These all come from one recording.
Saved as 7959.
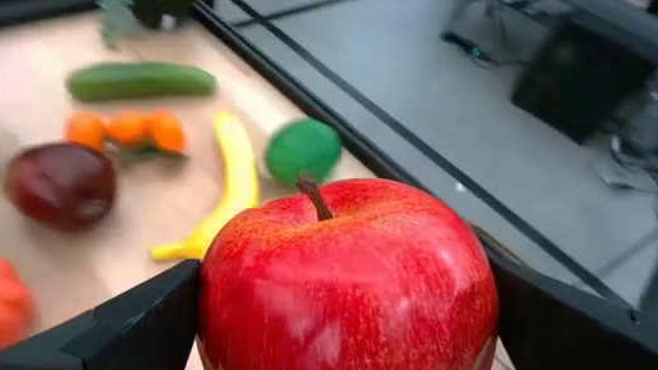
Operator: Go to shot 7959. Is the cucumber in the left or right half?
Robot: Left
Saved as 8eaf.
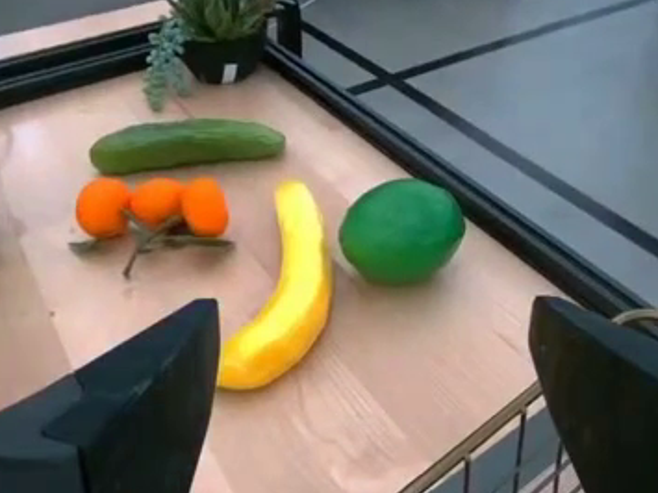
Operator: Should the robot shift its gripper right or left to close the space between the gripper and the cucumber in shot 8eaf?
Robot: Left
